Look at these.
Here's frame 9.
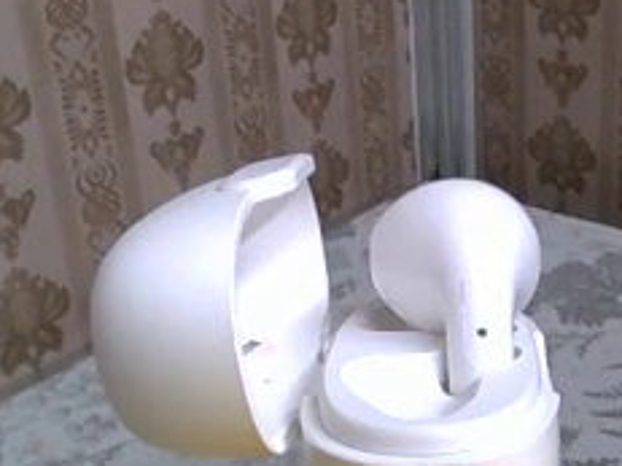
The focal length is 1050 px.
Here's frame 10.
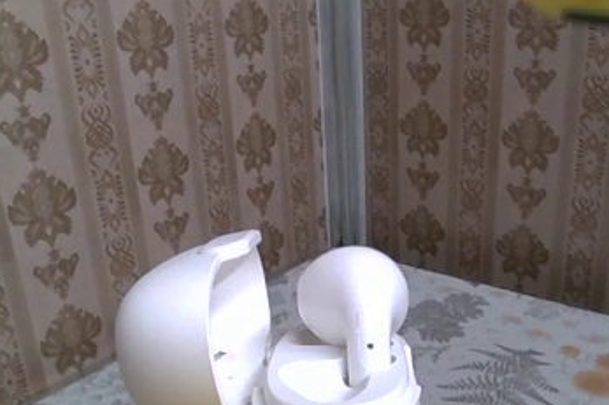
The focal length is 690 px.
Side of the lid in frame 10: left.
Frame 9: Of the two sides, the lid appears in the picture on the left.
